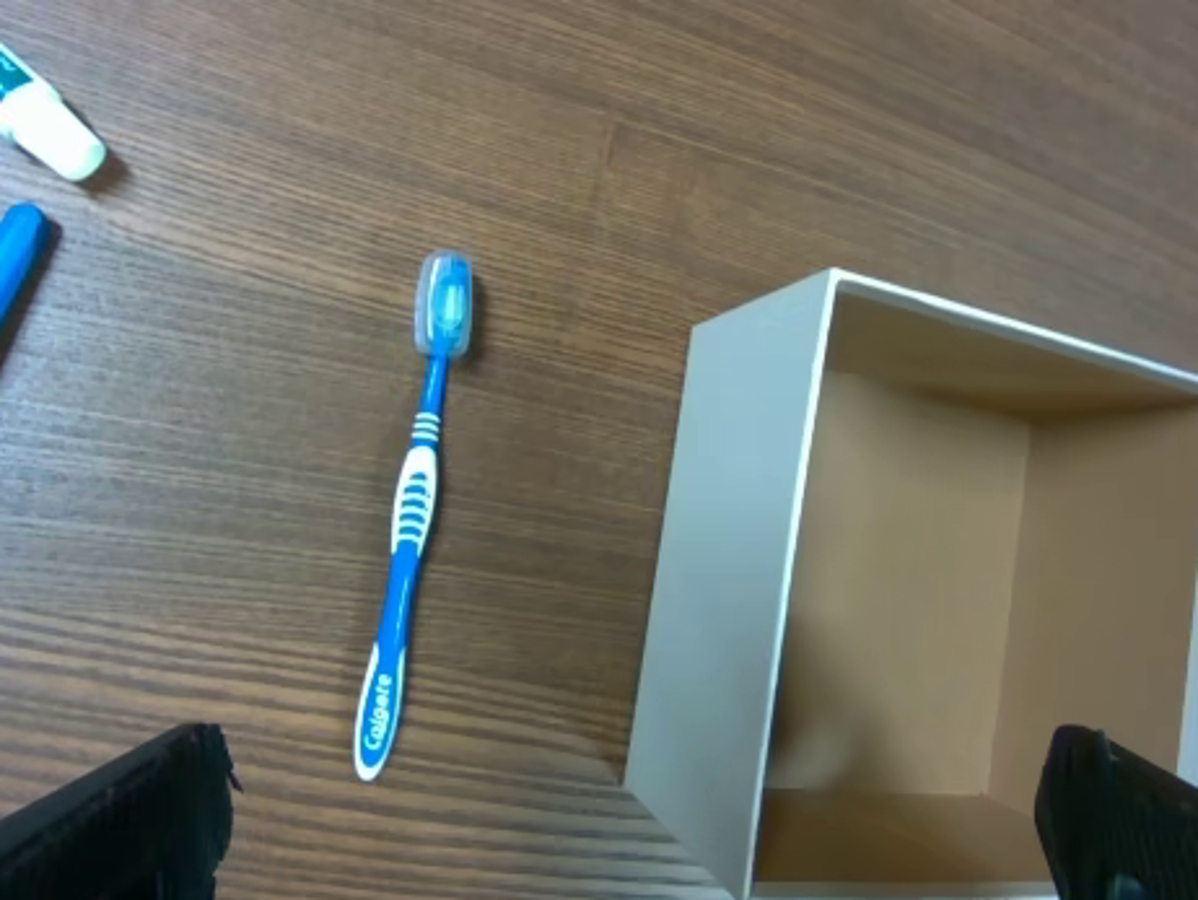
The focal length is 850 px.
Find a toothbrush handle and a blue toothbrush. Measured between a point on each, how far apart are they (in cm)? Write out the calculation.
Toothbrush handle: pixel (416, 483), depth ≈ 29.1 cm
Blue toothbrush: pixel (444, 307), depth ≈ 28.7 cm
Offset in the image plane ≈ 6.1 cm
Depth offset = 29.1 − 28.7 = 0.4 cm
Straight-line distance = √(offset in the image plane² + depth offset²) = √(6.1² + 0.4²) = 6.1 cm
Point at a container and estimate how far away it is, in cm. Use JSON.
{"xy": [952, 522], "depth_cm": 38.4}
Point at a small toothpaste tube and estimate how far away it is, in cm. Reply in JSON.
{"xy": [1, 76], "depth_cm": 24.5}
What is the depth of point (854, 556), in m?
0.366
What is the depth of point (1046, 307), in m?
0.409
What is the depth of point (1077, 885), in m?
0.087
